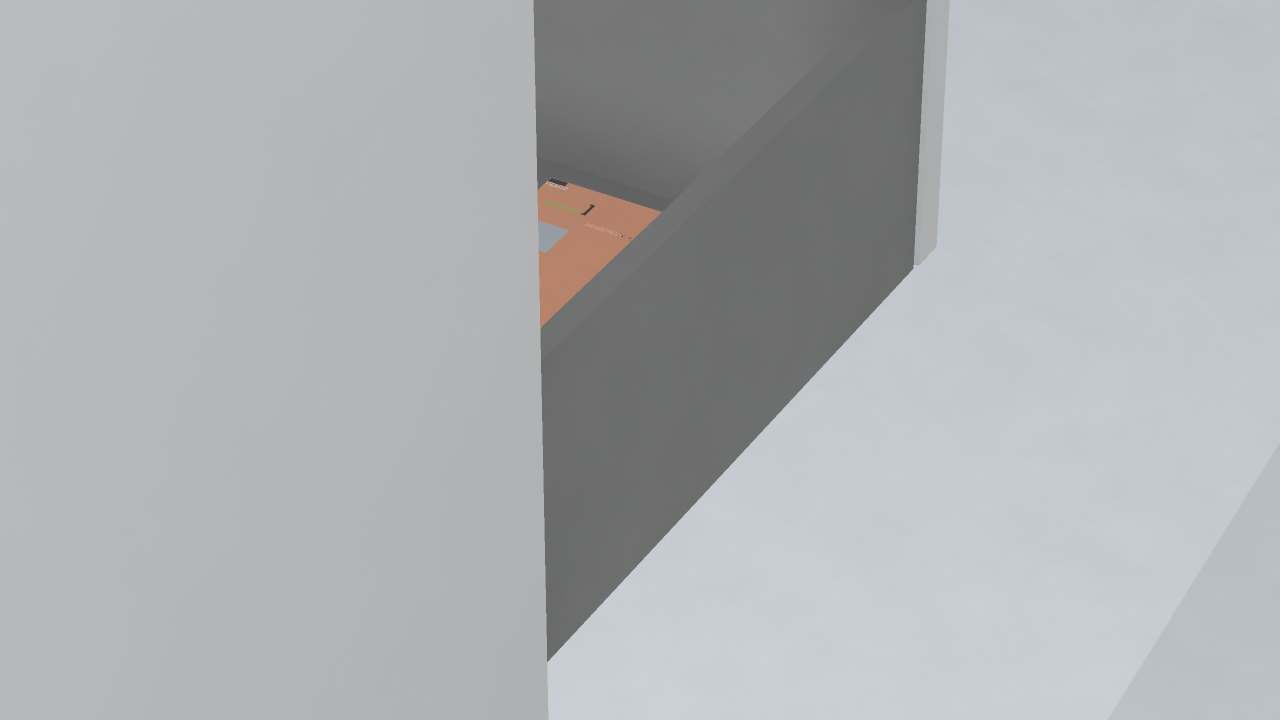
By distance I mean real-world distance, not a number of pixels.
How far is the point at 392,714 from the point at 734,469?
2135mm

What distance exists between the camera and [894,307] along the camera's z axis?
127.79 inches

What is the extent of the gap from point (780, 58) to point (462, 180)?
0.303m

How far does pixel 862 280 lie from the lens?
1156mm

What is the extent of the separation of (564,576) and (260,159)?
0.261 meters

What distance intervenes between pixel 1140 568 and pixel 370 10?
2.198 meters

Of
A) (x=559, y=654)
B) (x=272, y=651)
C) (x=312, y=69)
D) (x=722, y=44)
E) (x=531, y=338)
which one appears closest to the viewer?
(x=312, y=69)

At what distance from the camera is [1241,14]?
3.647 meters

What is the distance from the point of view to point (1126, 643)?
2.881 m

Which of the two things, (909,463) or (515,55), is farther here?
(909,463)

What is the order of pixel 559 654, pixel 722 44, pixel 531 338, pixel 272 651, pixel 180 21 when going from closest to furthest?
pixel 180 21
pixel 272 651
pixel 531 338
pixel 722 44
pixel 559 654

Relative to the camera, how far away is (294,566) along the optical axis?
86.2cm

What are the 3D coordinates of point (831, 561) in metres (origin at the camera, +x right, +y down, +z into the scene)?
(0.151, 0.159, 2.963)

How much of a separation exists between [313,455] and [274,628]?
0.042 meters

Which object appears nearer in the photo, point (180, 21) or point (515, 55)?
point (180, 21)

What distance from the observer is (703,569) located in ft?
9.695

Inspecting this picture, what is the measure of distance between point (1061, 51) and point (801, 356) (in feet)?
8.213

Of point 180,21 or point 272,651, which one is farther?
point 272,651

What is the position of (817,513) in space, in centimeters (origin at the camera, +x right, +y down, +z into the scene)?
(14.2, 12.3, 301.2)

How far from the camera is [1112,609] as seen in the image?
291.4 cm

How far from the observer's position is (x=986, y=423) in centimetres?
311.0

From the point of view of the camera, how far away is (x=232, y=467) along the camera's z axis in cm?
82.4

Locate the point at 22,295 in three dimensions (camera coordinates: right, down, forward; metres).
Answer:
(-0.120, -0.013, 0.733)
